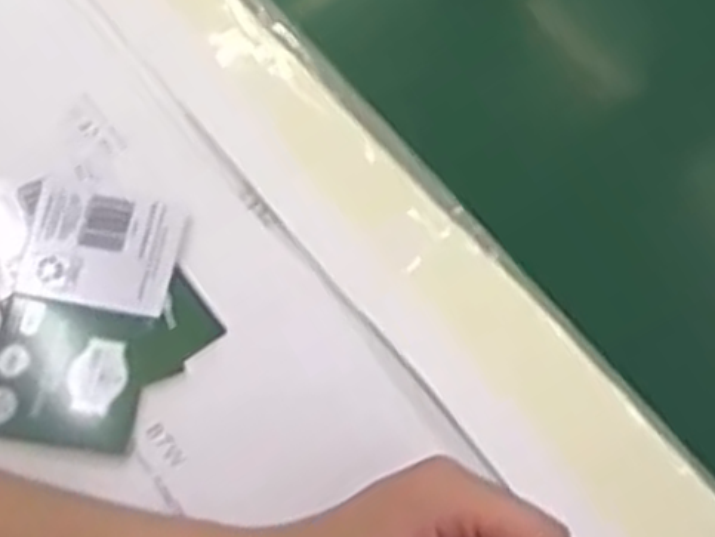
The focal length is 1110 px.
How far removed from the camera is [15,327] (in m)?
0.497

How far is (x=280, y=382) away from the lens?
487mm

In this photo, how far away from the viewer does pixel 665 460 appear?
0.484 meters

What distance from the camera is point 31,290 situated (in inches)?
19.89

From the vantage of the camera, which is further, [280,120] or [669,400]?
[669,400]

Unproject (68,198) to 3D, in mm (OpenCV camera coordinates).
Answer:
(-138, -33, 525)

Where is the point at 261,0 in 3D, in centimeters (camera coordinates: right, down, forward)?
(-5.3, -14.8, 60.2)

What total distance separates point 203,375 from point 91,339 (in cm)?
5.3

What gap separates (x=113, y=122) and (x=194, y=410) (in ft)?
0.521

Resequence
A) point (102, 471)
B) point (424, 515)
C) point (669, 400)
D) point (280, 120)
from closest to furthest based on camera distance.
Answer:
1. point (424, 515)
2. point (102, 471)
3. point (280, 120)
4. point (669, 400)

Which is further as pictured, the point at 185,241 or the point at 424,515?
the point at 185,241

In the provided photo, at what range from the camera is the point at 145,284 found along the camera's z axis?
50.7 centimetres

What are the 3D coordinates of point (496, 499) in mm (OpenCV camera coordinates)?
(47, 79, 392)

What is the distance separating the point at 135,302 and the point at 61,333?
0.035 m

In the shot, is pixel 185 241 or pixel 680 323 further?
pixel 680 323

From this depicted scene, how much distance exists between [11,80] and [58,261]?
4.50 inches

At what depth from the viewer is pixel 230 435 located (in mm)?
481

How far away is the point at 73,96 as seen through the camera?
558 millimetres

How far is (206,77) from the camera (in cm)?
55.6

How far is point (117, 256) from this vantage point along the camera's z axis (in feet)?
1.682

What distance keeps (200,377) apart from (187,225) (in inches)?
2.87

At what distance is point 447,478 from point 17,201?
0.838 feet

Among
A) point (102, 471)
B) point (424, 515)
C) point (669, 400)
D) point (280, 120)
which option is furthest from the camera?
point (669, 400)
